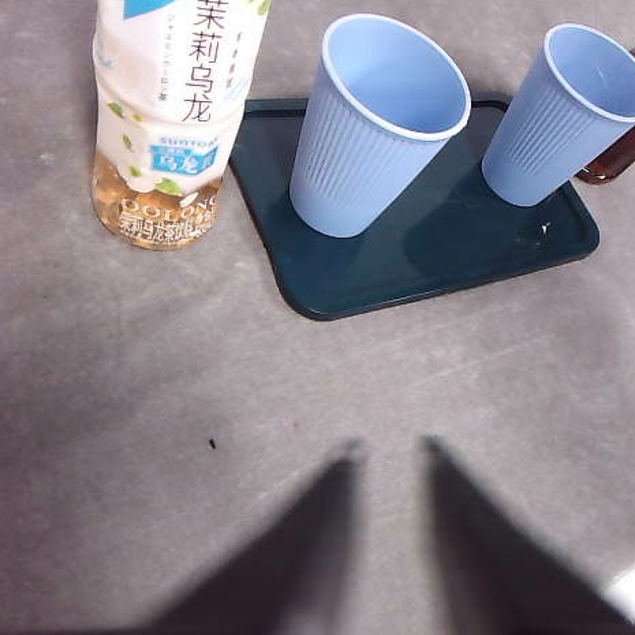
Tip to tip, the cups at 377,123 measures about 12.2 cm.
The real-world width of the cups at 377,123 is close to 7.5 cm.
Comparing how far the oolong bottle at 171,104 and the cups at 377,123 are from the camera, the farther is the cups.
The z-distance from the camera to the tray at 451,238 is 43.0 cm.
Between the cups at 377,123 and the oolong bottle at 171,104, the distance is 9.3 cm.
